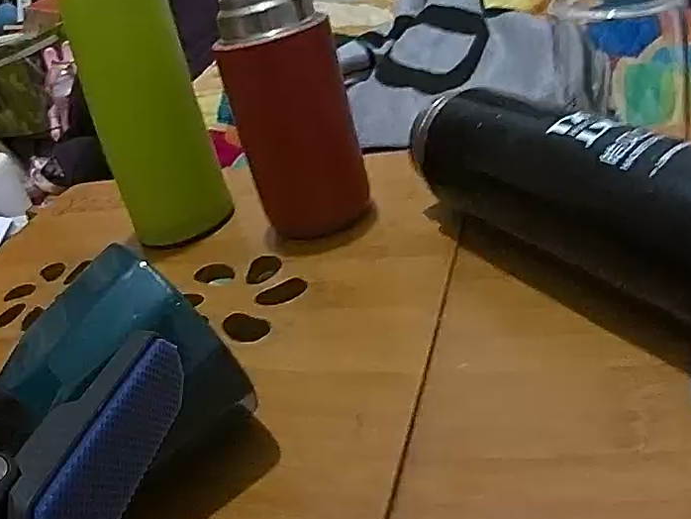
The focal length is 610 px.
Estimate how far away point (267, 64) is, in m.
0.277
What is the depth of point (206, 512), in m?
0.167
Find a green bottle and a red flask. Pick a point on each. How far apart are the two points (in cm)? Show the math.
Green bottle: at (113, 5), depth: about 28.3 cm
Red flask: at (278, 50), depth: about 27.5 cm
Offset in the image plane: about 10.1 cm
Depth offset = 28.3 - 27.5 = 0.8 cm
Straight-line distance = sqrt(offset in the image plane^2 + depth offset^2) = sqrt(10.1^2 + 0.8^2) = 10.1 cm
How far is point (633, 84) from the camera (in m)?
0.265
